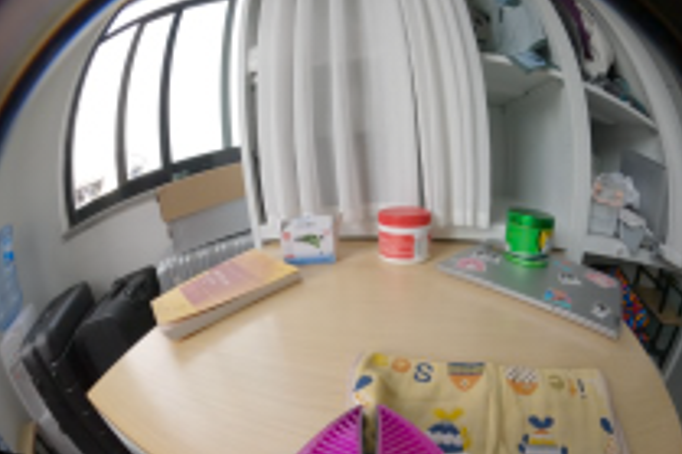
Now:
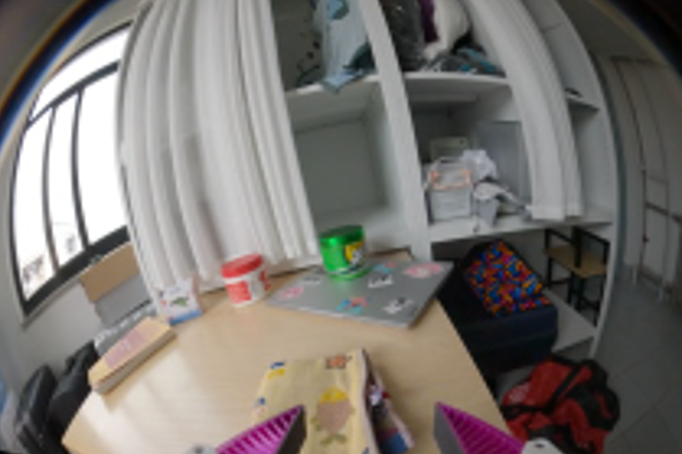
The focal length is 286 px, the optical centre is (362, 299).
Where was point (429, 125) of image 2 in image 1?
hidden
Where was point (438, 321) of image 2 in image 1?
[628, 337]
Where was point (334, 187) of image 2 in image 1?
hidden
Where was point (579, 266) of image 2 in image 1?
[661, 311]
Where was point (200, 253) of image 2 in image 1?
[346, 190]
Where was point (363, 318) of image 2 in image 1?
[575, 316]
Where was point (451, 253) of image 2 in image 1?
hidden
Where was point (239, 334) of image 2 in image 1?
[412, 299]
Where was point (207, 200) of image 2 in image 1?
[364, 134]
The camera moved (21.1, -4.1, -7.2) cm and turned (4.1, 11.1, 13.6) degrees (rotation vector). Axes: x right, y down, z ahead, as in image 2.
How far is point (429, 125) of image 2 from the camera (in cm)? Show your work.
Match in image 1: hidden, so can't triangulate
Depth by eye ~ 114.0 cm
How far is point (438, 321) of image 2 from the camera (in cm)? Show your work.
Match in image 1: (628, 337)
Lens distortion: too large to triangulate
Depth by eye ~ 39.1 cm
